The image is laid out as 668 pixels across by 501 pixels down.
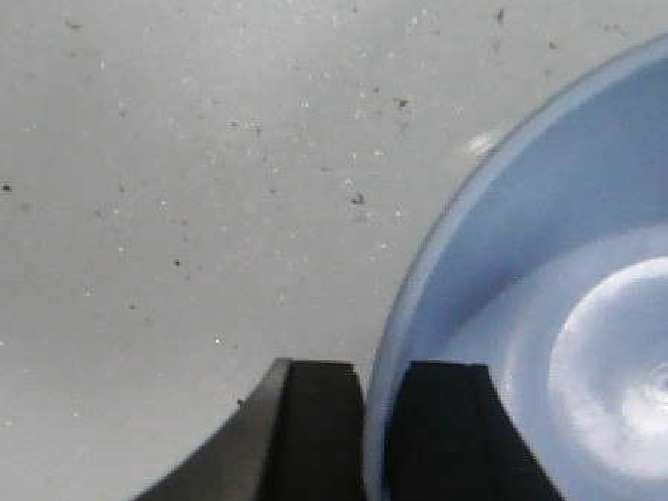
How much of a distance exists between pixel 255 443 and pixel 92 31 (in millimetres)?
110

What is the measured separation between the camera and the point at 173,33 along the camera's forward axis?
0.529ft

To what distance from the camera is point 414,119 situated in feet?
0.525

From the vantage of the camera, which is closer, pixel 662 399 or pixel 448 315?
pixel 448 315

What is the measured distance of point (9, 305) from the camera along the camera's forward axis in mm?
166

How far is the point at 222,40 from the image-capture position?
16.1 cm

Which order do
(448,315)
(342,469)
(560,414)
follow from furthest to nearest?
1. (560,414)
2. (448,315)
3. (342,469)

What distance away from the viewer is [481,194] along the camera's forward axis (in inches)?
4.65

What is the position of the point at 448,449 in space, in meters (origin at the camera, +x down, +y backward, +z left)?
(0.026, -0.093, -0.015)

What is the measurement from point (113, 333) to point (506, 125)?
9.8cm

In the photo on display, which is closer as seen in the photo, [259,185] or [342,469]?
[342,469]

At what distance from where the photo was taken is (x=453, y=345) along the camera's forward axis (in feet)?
0.500

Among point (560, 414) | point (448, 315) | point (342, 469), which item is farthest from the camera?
point (560, 414)

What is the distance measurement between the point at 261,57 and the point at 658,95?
0.083m

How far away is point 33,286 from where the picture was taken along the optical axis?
16.6 centimetres

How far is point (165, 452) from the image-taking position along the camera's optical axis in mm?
167

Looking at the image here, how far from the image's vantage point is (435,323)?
0.138 metres

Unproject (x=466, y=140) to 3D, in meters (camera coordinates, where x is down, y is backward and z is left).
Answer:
(-0.024, -0.160, -0.029)

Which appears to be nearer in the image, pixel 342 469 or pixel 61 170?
pixel 342 469

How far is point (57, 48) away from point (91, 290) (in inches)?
2.08

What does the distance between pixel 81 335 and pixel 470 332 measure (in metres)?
0.086

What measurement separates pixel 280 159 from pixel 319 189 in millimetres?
11

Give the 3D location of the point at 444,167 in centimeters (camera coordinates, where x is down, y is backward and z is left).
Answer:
(-1.8, -16.0, -2.4)
